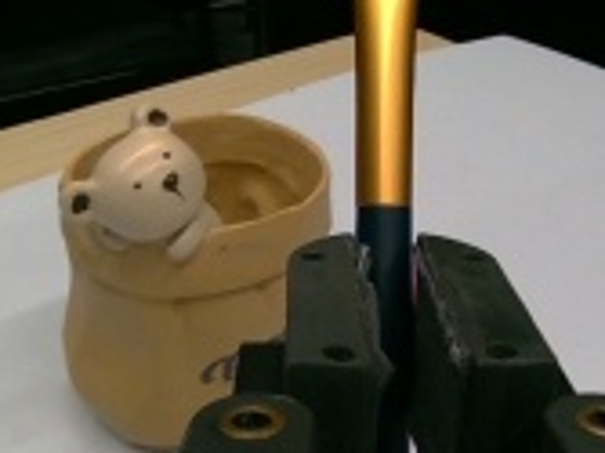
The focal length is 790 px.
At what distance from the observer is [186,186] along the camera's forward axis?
0.188 metres

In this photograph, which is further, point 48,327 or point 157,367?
point 48,327

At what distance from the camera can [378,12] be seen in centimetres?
9.7

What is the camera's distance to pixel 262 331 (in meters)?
0.225

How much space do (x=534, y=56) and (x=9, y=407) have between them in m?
0.409

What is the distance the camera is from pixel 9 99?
1035 millimetres

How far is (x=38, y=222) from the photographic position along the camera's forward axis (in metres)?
0.344

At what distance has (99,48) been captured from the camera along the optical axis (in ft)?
3.636

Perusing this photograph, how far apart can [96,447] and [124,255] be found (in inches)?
2.93

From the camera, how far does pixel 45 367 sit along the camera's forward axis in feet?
0.887

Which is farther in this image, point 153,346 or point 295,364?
point 153,346

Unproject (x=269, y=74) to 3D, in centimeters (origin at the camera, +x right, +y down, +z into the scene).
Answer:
(-2.1, -9.9, 53.3)

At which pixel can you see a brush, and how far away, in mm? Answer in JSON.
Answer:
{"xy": [385, 88], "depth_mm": 97}

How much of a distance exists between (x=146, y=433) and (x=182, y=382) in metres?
0.024

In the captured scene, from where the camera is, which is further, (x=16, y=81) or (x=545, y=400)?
(x=16, y=81)

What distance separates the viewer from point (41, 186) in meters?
0.371

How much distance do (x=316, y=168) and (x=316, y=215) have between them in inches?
0.82

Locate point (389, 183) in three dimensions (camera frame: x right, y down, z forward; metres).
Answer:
(0.011, -0.005, 0.096)
